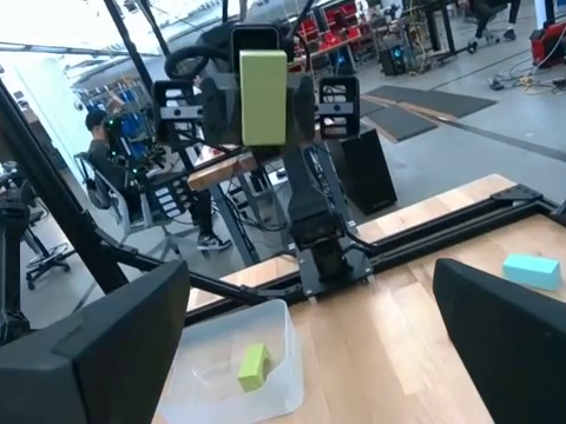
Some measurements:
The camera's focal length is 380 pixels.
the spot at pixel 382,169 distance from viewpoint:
2521 millimeters
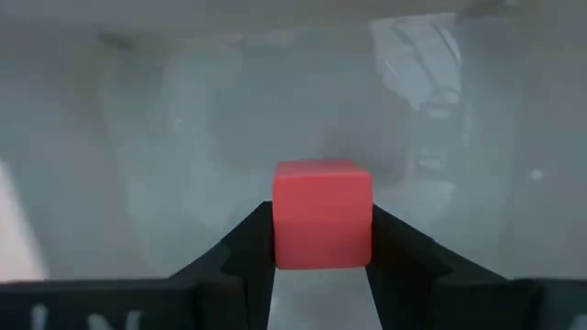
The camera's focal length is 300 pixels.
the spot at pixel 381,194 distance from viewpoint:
132 millimeters
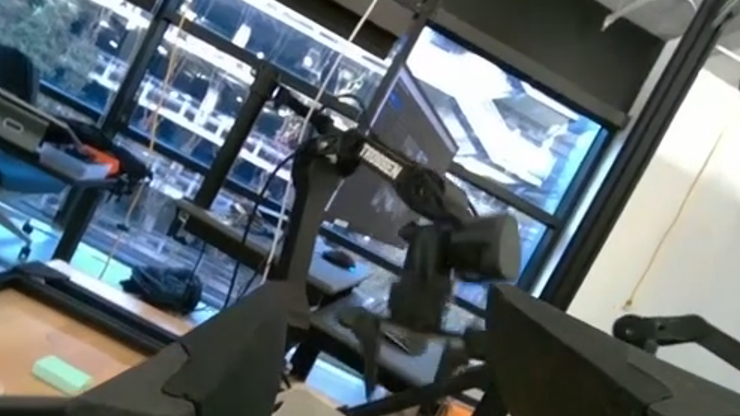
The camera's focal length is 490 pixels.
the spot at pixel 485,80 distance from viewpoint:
3635 millimeters
